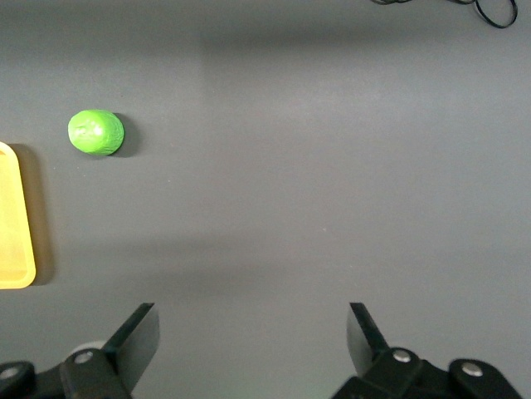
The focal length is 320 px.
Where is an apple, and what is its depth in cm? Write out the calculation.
Position in the image: (95, 133)
Opposite edges: (94, 155), (98, 110)
Apparent size = sqrt((98 - 94)**2 + (155 - 110)**2) = 45 px
Real size ~ 7.1 cm
Distance from the camera = focal length * real size / apparent size = 320 * 7.1 / 45 = 50.5 cm
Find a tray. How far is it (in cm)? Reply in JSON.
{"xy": [15, 220], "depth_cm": 58.1}
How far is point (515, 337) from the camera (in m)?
0.624
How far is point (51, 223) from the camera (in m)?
0.586
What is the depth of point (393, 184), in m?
0.573
